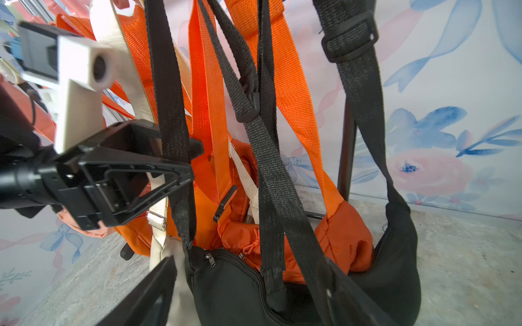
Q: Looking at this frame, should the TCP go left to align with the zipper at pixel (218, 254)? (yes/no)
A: Yes.
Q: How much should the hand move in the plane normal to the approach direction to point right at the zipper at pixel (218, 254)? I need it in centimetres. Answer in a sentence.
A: It's 6.0 cm left and 20.5 cm down in the gripper's frame.
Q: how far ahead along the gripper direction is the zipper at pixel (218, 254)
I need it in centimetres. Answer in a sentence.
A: Depth-wise, along the approach, the zipper at pixel (218, 254) lies in front of the fingers by 17.0 cm.
